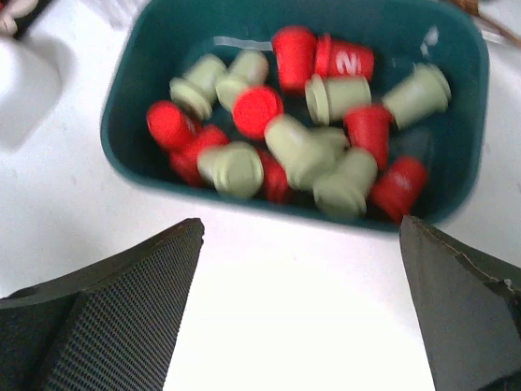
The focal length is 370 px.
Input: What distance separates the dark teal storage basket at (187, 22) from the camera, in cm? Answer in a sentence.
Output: From the lens, the dark teal storage basket at (187, 22) is about 29.1 cm away.
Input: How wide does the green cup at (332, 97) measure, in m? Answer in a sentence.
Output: From the image, the width of the green cup at (332, 97) is estimated at 0.032 m.
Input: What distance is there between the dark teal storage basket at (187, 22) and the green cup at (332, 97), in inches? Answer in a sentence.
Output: Measured point to point, the dark teal storage basket at (187, 22) and the green cup at (332, 97) are 5.2 in apart.
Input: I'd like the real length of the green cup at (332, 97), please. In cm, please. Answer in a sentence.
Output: At full length, the green cup at (332, 97) measures close to 4.8 cm.
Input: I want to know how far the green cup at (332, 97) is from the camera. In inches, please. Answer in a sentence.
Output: The camera is separated from the green cup at (332, 97) by 10.5 in.
